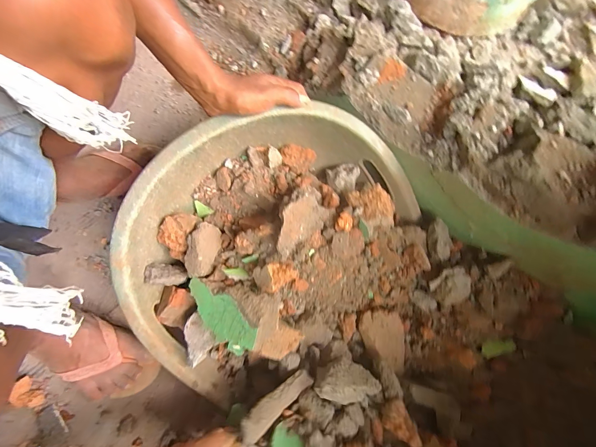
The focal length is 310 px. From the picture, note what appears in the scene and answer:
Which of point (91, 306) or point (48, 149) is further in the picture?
point (91, 306)

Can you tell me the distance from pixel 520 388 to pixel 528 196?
263 mm

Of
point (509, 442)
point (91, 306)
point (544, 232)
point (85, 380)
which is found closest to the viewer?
point (544, 232)

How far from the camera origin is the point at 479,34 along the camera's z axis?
608 millimetres

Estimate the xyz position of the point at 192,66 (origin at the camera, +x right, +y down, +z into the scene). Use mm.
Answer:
(-119, -176, 350)

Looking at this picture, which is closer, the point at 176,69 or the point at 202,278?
the point at 176,69

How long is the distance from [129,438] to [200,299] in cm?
24.4

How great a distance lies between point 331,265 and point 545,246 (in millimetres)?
264

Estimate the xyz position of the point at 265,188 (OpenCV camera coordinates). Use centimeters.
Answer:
(-5.2, -5.5, 49.6)

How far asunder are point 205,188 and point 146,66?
360 millimetres

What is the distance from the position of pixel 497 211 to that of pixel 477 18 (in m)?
0.410

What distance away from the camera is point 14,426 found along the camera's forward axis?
0.463m

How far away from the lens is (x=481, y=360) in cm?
42.7

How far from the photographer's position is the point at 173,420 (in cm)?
46.3

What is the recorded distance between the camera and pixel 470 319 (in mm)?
425

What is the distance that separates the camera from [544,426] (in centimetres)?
39.3

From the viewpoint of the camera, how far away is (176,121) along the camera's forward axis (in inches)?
24.23

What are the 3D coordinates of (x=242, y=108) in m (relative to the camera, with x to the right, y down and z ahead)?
(-0.067, -0.139, 0.376)

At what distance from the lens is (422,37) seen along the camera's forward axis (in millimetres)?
568

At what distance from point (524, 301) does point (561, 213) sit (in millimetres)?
135

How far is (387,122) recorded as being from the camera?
0.460m

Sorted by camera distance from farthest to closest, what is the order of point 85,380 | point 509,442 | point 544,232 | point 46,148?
point 85,380 → point 509,442 → point 544,232 → point 46,148

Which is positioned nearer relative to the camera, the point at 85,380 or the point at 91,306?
the point at 85,380
